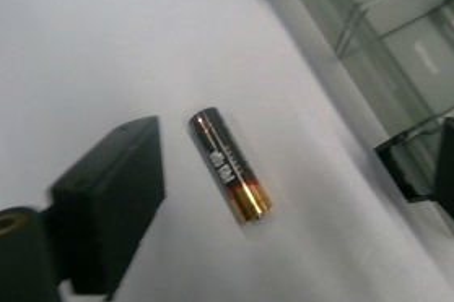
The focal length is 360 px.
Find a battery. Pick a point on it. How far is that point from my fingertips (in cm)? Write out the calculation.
Where the fingertips would meet: at (292, 142), depth ≈ 11.2 cm
Battery: at (249, 200), depth ≈ 13.9 cm
Forward = object depth - fingertip depth = 13.9 - 11.2 = 2.7 cm
Right of the fingertips ≈ -1.5 cm
Down from the fingertips ≈ 2.5 cm
Total distance = √(forward² + right² + down²) = √(2.7² + (-1.5)² + 2.5²) = 4.0 cm
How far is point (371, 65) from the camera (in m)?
0.133
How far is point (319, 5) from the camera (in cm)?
15.2
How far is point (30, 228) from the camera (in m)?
0.060
